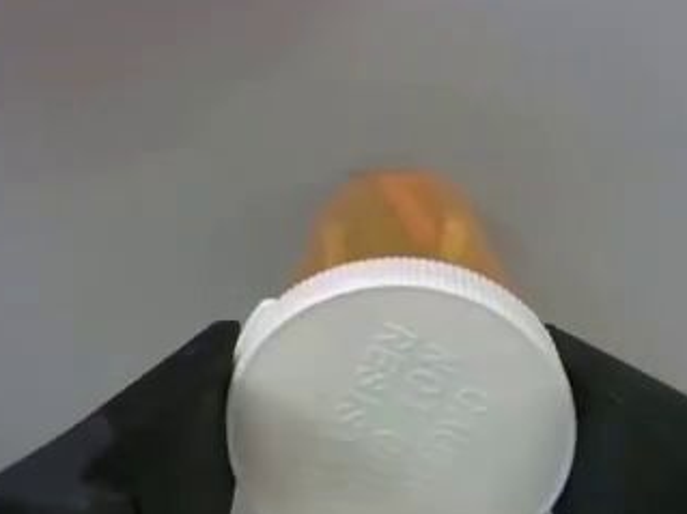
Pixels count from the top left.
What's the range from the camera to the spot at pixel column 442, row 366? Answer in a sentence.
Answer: In camera coordinates, the spot at pixel column 442, row 366 has a depth of 0.082 m.
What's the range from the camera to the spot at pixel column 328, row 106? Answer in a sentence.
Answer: In camera coordinates, the spot at pixel column 328, row 106 has a depth of 0.141 m.
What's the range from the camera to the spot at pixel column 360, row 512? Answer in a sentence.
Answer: In camera coordinates, the spot at pixel column 360, row 512 has a depth of 0.088 m.
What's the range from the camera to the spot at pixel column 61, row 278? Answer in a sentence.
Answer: In camera coordinates, the spot at pixel column 61, row 278 has a depth of 0.156 m.
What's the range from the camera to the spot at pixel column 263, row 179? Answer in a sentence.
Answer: In camera coordinates, the spot at pixel column 263, row 179 has a depth of 0.147 m.
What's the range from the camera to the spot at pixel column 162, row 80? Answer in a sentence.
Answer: In camera coordinates, the spot at pixel column 162, row 80 has a depth of 0.139 m.
